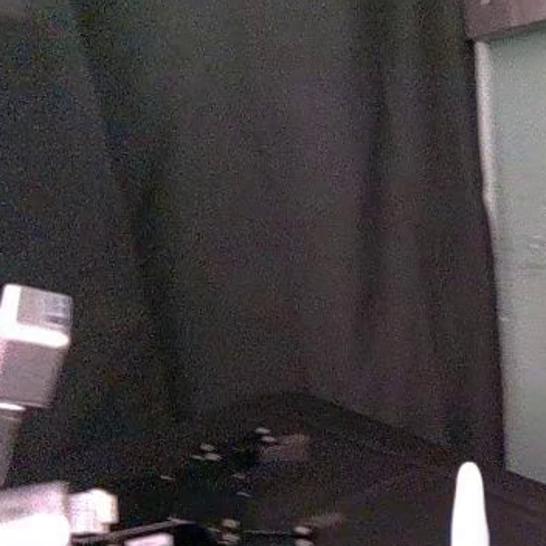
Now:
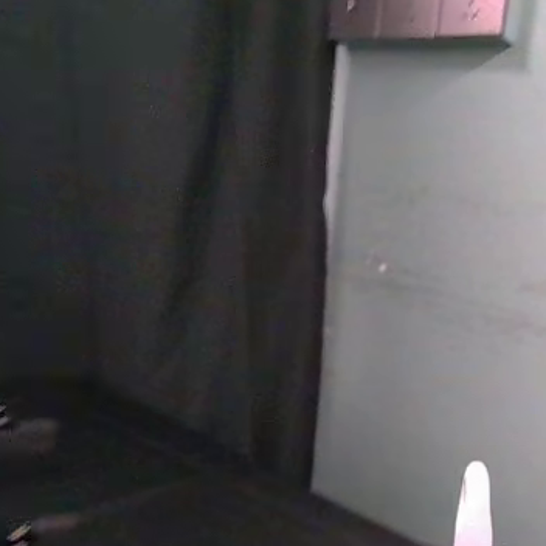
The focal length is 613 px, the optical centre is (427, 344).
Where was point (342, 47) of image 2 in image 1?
[480, 44]
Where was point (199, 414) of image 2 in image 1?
[397, 411]
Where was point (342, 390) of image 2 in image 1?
[524, 374]
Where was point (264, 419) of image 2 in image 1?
[455, 410]
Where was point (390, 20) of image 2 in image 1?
[527, 6]
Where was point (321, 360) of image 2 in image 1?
[501, 348]
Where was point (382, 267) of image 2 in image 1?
out of view
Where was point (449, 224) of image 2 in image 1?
out of view
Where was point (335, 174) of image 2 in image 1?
[491, 167]
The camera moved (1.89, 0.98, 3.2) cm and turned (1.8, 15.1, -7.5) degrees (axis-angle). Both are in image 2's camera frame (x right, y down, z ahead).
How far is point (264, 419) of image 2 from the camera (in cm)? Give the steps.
Same point in image 1: (455, 410)
Lens distortion: small
Without the rotation = (455, 410) rotated by (-1.8, -15.1, 7.5) degrees = (281, 424)
Parallax in x = 281 − 264 = 17 px
Pixels from centre = 281 − 427 = -146 px
Depth = (focal length × move right − pixels from centre × move ahead) / parallax = (613 × 1.89 − (-146) × 3.2) / 17 = (1158.57 − (-467.2)) / 17 = 1625.77 / 17 = 95.6 cm
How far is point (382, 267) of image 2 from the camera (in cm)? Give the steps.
Same point in image 1: out of view, so can't triangulate
Depth ≈ 88.6 cm
